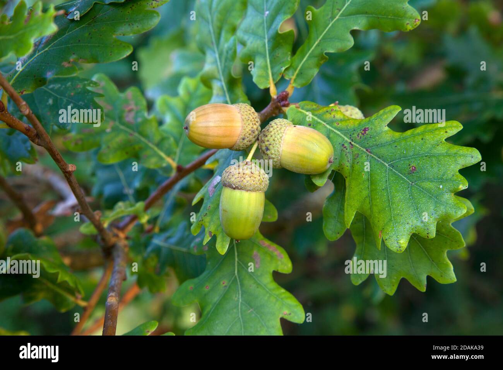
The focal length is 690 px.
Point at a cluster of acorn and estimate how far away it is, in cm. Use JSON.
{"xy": [247, 172], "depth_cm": 25.7}
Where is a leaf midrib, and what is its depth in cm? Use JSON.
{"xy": [371, 155], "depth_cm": 26.6}
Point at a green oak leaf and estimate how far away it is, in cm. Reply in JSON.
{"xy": [392, 169], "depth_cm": 26.2}
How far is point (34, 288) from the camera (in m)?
0.330
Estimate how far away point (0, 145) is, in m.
0.311
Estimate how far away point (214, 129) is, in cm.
26.2
